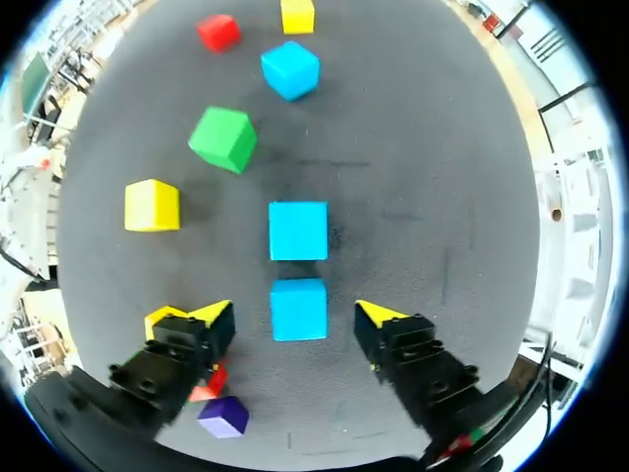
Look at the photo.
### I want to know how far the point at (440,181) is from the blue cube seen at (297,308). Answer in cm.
14.3

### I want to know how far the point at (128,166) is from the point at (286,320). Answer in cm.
18.9

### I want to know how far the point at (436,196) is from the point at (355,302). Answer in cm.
10.3

